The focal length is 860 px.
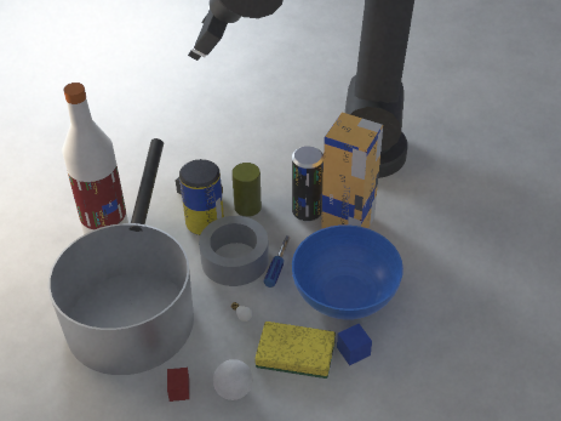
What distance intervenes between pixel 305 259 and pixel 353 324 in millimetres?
131

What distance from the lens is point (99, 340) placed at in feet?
4.00

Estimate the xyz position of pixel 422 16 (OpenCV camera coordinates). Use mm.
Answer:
(323, -441, 1930)

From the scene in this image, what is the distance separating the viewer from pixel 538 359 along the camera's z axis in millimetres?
1283

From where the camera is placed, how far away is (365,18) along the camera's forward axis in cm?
137.7

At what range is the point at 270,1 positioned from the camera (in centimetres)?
125.7

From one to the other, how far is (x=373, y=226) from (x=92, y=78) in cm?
68.5

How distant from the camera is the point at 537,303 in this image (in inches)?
53.41

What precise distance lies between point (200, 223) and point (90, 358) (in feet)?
0.98

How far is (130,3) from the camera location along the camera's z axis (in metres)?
1.97

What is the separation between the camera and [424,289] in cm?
138.2

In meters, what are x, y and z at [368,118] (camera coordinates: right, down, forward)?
(0.153, -0.159, 1.473)

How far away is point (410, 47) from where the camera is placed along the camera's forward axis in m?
1.85
